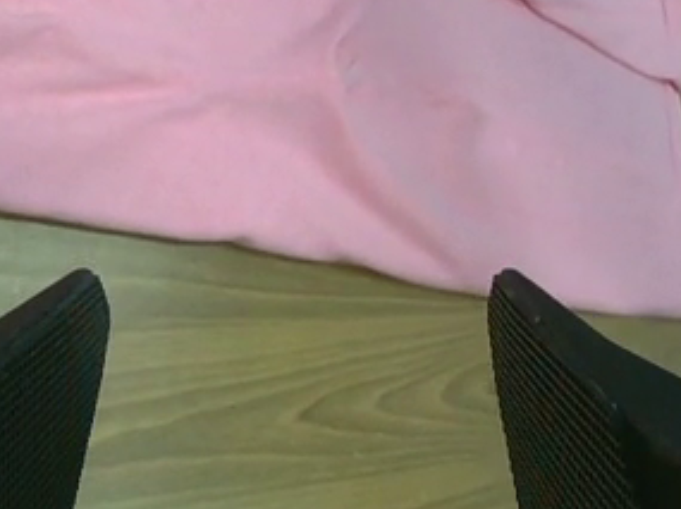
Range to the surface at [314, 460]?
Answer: 35.8 centimetres.
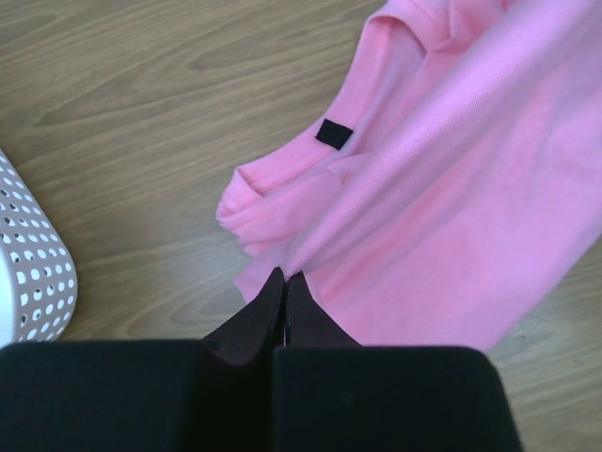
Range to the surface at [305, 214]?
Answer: 23.6 centimetres.
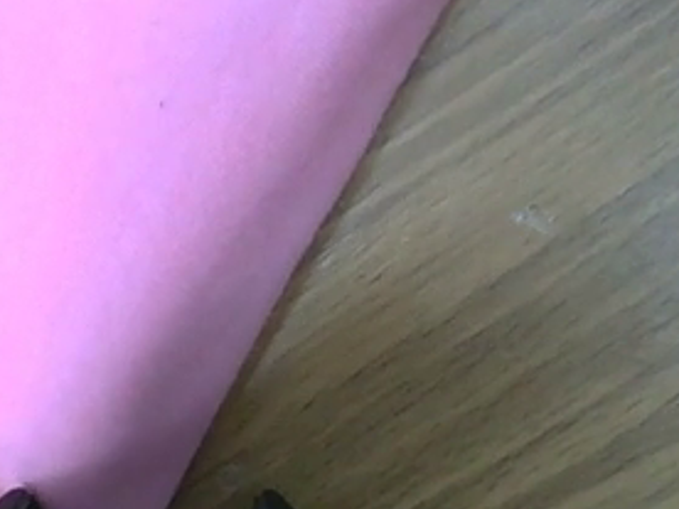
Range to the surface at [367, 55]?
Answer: 13.5 centimetres.
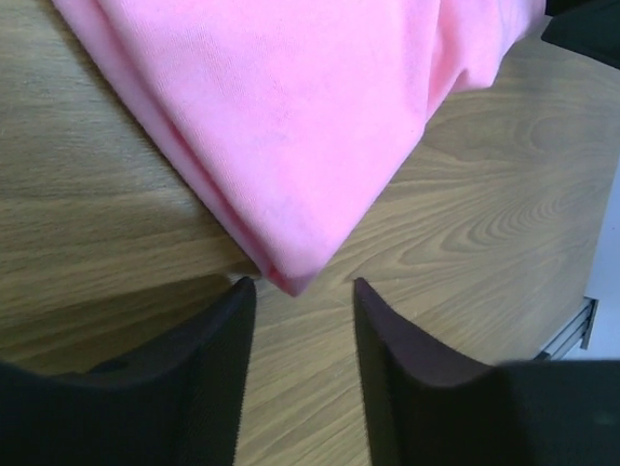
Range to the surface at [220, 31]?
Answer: 11.2 centimetres.
